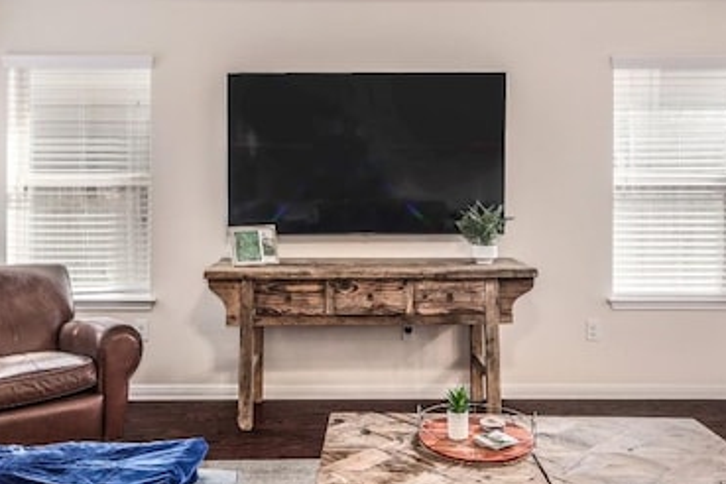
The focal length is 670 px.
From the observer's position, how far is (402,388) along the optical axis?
4072mm

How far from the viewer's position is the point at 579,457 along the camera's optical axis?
2.04m

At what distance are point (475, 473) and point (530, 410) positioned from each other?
2.00 meters

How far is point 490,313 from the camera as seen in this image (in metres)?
3.50

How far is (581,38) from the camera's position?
4023mm

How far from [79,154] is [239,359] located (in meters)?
1.60

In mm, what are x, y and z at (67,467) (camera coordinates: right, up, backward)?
(-712, -543, -1625)

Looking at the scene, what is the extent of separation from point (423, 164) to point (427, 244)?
1.60 ft

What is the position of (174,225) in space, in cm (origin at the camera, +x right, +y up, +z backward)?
(-114, 10, -404)

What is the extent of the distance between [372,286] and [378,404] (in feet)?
2.91

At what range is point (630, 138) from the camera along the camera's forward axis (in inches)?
160

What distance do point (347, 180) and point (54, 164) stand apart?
178cm

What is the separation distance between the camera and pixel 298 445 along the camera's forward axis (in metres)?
3.32

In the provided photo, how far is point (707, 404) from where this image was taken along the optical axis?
3972mm

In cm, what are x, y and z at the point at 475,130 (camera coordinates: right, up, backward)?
(66, 66, -394)

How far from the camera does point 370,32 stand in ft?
13.2

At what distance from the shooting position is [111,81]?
13.2ft

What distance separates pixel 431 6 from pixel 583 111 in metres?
1.11
